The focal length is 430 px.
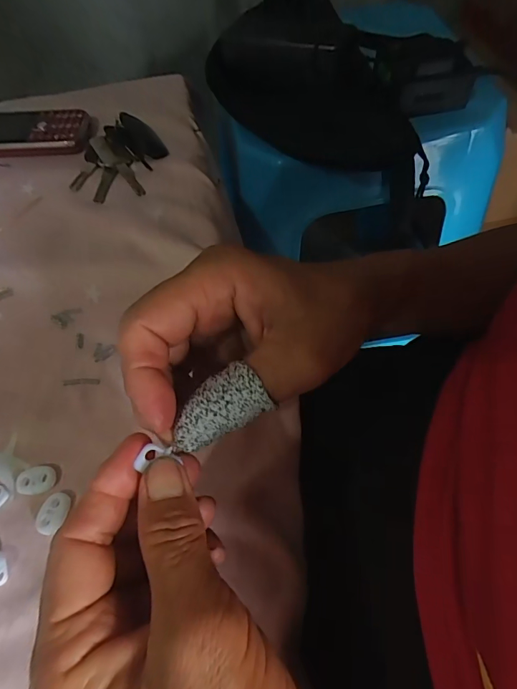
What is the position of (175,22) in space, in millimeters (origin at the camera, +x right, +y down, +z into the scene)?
(-116, -452, 598)

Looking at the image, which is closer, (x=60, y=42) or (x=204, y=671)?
(x=204, y=671)

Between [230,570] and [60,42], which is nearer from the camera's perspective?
[230,570]

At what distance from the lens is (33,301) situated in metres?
0.319

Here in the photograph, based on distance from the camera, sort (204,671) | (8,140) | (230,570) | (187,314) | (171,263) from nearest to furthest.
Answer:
(204,671), (187,314), (230,570), (171,263), (8,140)

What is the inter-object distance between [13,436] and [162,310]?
0.564 feet

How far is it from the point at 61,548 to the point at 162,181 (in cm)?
31.0

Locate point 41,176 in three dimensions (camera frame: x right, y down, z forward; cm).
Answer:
(-19.5, -15.1, 38.2)

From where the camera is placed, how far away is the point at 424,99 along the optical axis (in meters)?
0.408

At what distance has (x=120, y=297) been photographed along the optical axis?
0.312 metres

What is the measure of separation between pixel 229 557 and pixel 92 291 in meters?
0.210

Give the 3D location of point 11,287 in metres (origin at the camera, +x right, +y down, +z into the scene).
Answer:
(-0.187, -0.043, 0.323)

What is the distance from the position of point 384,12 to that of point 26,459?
2.021 feet

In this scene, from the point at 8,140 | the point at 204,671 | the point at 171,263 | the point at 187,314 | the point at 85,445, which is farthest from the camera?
the point at 8,140

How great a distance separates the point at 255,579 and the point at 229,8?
2.241 ft

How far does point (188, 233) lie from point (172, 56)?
467 mm

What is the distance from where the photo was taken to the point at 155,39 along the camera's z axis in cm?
61.6

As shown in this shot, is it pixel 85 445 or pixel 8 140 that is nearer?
pixel 85 445

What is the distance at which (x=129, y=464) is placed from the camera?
0.161m

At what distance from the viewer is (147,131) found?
40.0cm

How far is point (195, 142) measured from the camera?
402 millimetres

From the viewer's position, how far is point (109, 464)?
6.23 inches

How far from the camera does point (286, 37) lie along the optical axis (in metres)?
0.406
